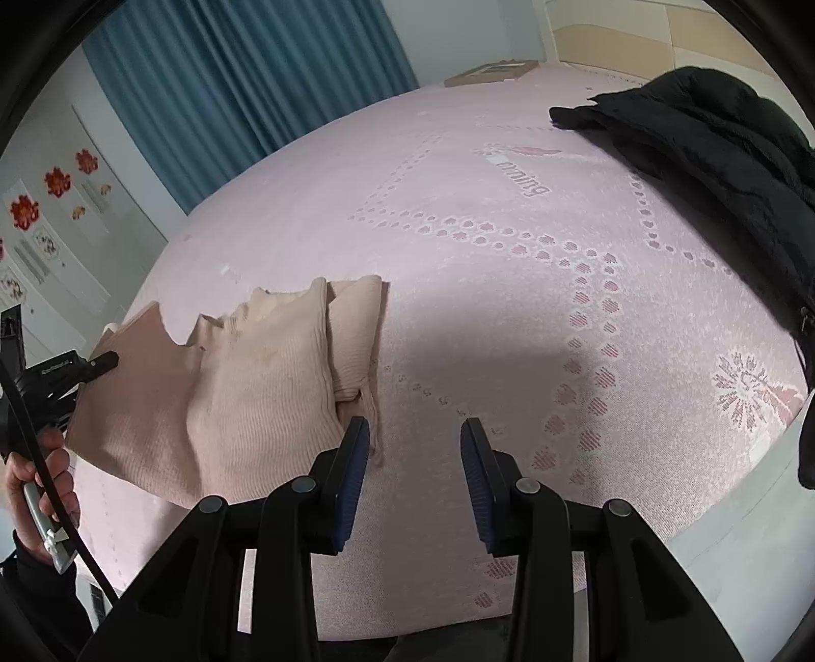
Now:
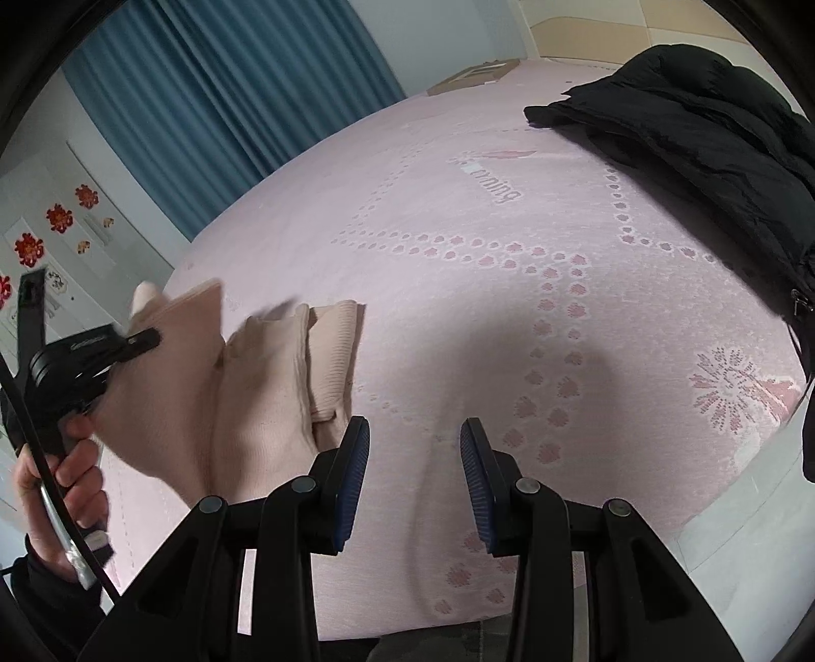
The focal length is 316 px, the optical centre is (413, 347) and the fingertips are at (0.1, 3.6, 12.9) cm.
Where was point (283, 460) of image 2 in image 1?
[302, 441]
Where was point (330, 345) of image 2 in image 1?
[354, 321]
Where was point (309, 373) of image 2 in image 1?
[330, 349]
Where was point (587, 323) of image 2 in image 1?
[620, 319]
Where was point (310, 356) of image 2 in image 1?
[331, 331]
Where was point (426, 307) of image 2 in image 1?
[455, 290]
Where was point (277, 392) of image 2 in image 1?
[293, 368]
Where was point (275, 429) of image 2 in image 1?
[292, 407]
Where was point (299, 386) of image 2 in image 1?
[321, 361]
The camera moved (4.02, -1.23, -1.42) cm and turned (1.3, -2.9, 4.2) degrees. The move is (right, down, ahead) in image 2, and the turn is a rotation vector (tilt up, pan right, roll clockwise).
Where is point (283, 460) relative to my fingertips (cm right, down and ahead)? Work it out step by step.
Match in image 1: (302, 441)
Lens distortion: too large to triangulate
Estimated depth ≈ 25.6 cm
Right of the camera ≈ -11.8 cm
Down from the camera ≈ 10.3 cm
From the fingertips = (right, down, depth) - fingertips = (-11.8, 10.3, 25.6) - (0.1, 3.6, 12.9) = (-11.9, 6.7, 12.7) cm
Would the fingertips close on that exact spot? no
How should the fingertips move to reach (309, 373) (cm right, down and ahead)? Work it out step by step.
Match in image 1: (330, 349)
Lens distortion: small
Without the rotation = (330, 349) rotated by (-1.3, 2.9, -4.2) degrees = (347, 362)
Parallax in x = 347 - 309 = 38 px
Pixels from centre = 347 - 413 = -66 px
Depth = (focal length × move right - pixels from centre × move ahead) / parallax = (316 × 4.02 - (-66) × (-1.42)) / 38 = (1270.32 - 93.72) / 38 = 1176.6 / 38 = 31.0 cm
Right of the camera ≈ -10.7 cm
Down from the camera ≈ 2.7 cm
From the fingertips = (right, down, depth) - fingertips = (-10.7, 2.7, 31.0) - (0.1, 3.6, 12.9) = (-10.8, -0.9, 18.1) cm
Would the fingertips close on that exact spot? no
